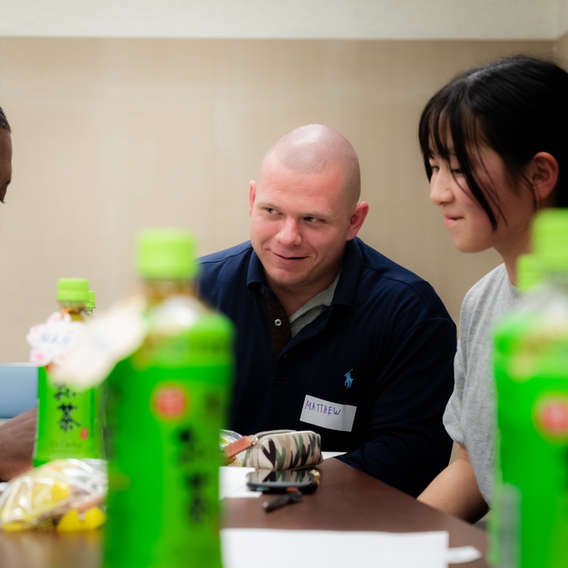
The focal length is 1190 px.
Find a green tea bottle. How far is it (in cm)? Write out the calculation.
Pixel: (60, 398)
Edges: (62, 457), (71, 278)
Apparent span = sqrt((71 - 62)^2 + (457 - 278)^2) = 179 px
Real span: about 19.0 cm
Distance from the camera = focal length * real span / apparent span = 1190 * 19.0 / 179 = 126.3 cm
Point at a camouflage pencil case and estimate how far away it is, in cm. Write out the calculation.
Pixel: (276, 450)
Edges: (225, 453), (320, 447)
Apparent span = sqrt((320 - 225)^2 + (453 - 447)^2) = 95 px
Real span: about 11.0 cm
Distance from the camera = focal length * real span / apparent span = 1190 * 11.0 / 95 = 137.8 cm
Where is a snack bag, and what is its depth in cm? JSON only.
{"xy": [54, 498], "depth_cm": 114.3}
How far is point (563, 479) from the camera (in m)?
0.842
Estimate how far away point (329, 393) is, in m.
1.780
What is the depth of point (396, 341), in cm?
180.0
